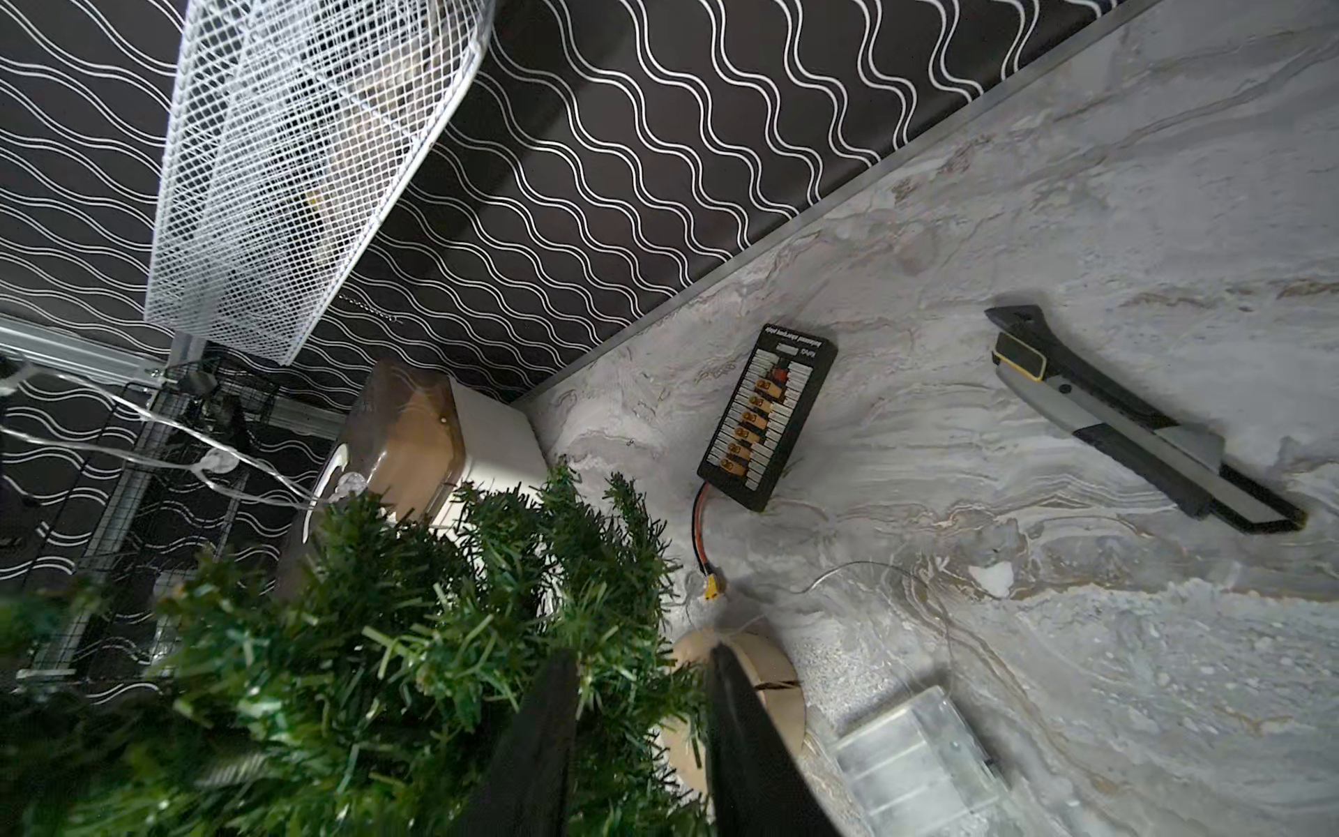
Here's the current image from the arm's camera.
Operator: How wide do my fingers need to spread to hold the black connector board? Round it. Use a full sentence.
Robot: To grasp the black connector board, the gripper must open about 7 cm.
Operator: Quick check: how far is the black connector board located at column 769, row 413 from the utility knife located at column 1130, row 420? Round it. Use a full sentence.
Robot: In the real scene, the black connector board and the utility knife are separated by 21 cm, point to point.
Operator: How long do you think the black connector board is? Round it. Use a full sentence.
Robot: End to end, the black connector board spans about 15 cm.
